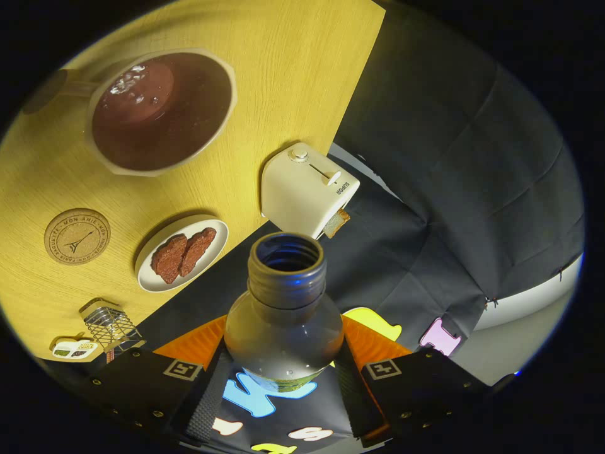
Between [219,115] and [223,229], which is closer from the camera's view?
[219,115]

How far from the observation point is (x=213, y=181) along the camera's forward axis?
0.30m

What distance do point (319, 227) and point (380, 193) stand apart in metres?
0.70

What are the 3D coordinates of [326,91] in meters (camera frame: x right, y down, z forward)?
(0.054, -0.311, 0.325)

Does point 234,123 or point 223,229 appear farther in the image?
point 223,229

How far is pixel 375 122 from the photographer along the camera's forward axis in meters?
0.75

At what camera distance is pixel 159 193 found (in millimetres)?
219

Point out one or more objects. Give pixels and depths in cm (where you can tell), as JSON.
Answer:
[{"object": "bottle", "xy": [284, 309], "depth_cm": 7.8}, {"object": "cream toaster", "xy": [309, 189], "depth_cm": 35.7}, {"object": "wooden table", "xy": [281, 75]}, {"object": "cup", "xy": [161, 110]}, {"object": "plate", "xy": [157, 282], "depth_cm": 30.1}, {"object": "round cork coaster", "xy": [77, 236]}]

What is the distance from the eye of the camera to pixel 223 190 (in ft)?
1.11

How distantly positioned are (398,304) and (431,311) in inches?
9.05

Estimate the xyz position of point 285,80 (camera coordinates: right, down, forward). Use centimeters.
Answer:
(-1.9, -24.9, 22.9)

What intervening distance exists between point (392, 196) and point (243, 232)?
788 millimetres

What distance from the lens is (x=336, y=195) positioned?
35.8 centimetres

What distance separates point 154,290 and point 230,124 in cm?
33.7

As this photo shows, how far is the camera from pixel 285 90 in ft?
0.82

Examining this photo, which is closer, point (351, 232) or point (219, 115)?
point (219, 115)

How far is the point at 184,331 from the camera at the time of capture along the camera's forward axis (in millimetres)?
507

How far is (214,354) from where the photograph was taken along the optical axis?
0.268ft
